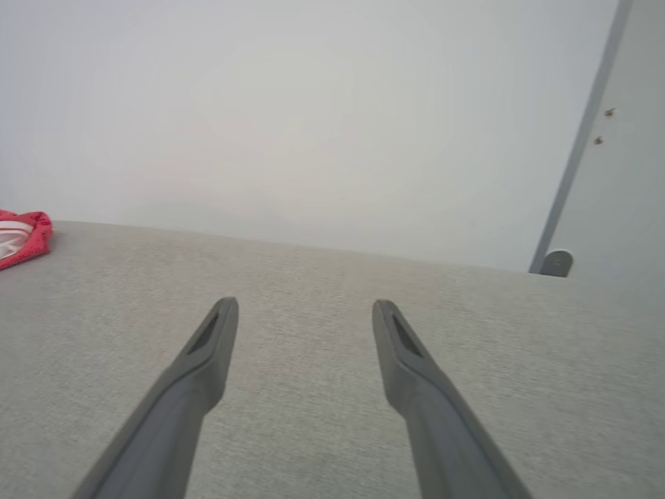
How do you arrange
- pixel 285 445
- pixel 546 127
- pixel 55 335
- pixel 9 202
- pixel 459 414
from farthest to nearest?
pixel 9 202 → pixel 546 127 → pixel 55 335 → pixel 285 445 → pixel 459 414

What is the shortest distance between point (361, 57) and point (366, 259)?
27.6 cm

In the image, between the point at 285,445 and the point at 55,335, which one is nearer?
the point at 285,445

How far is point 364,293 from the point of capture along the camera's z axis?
30.6cm

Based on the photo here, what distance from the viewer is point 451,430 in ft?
0.218

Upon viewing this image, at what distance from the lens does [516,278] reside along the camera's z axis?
0.330 m

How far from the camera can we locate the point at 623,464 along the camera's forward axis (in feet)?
0.609

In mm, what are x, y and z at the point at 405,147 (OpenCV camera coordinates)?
(102, -144, 497)

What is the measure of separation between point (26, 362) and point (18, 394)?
0.031m

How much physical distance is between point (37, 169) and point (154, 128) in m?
0.316

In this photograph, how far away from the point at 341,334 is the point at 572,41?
0.426 meters

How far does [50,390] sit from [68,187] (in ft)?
1.965

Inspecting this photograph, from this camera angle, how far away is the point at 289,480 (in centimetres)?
17.5

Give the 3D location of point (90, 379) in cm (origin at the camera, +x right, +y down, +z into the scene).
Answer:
(-16.8, 9.1, 22.2)

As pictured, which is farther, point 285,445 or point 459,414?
point 285,445

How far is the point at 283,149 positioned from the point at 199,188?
180 millimetres

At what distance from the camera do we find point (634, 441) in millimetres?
197

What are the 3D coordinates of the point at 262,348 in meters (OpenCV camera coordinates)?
(-0.051, 0.073, 0.248)

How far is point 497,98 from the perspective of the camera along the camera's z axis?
44.6 centimetres

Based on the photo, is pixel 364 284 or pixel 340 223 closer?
pixel 364 284

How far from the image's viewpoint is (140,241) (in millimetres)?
397

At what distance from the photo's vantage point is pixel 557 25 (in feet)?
1.307

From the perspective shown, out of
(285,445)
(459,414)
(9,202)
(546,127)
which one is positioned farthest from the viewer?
(9,202)
